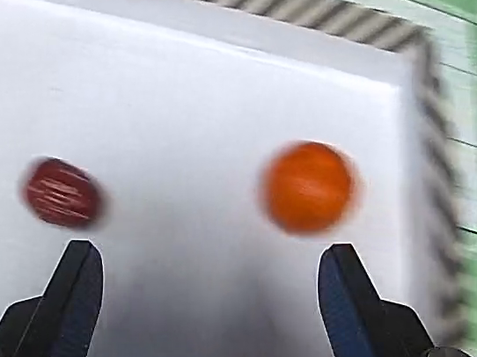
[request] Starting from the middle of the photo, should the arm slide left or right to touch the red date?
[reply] Left
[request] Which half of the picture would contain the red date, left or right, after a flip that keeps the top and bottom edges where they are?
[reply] Right
